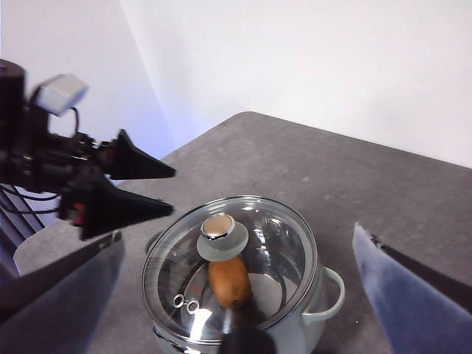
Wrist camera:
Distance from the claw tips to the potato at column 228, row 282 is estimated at 0.34 m.
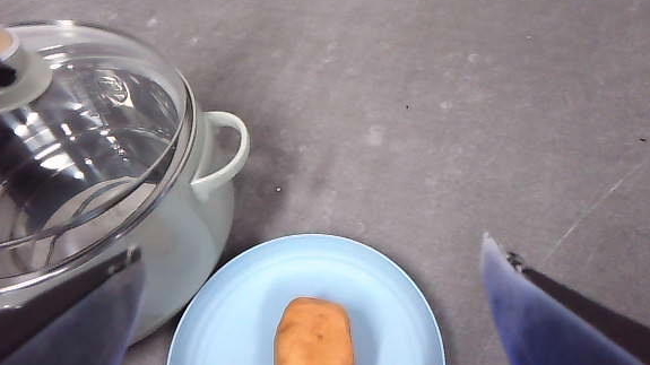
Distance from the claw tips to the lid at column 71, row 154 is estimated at 0.40 m.
